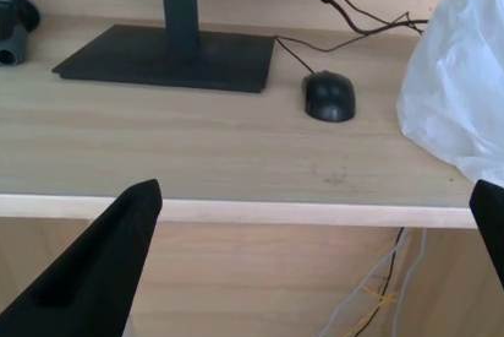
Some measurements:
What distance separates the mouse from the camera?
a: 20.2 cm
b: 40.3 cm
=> b
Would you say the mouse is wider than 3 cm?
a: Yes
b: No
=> a
